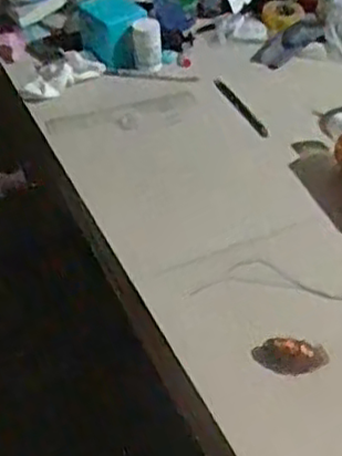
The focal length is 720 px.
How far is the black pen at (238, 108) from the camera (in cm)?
97.2
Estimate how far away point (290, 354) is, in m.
0.670
